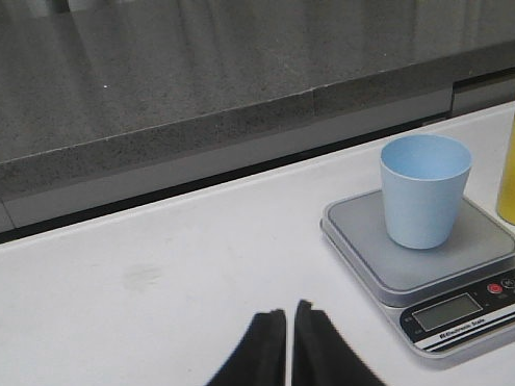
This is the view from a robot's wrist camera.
Which half of the frame is the worse place to drop a tool that must not touch the part of the scale at <441, 272>, right or left?
=> right
If a hook dragged the scale at <441, 272> horizontally until it reached the nearer side edge of the picture, would it move right or left?
=> right
